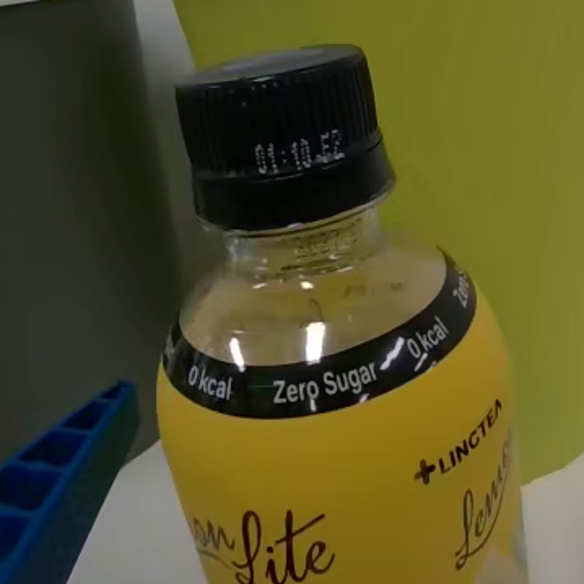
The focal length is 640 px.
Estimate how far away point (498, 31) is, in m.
0.192
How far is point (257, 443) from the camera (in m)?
0.087
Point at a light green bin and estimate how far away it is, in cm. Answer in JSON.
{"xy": [477, 173], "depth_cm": 21.2}
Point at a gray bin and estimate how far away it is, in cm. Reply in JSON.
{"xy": [61, 205], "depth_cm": 28.0}
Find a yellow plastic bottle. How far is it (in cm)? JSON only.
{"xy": [353, 466], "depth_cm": 8.6}
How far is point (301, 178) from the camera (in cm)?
8.7
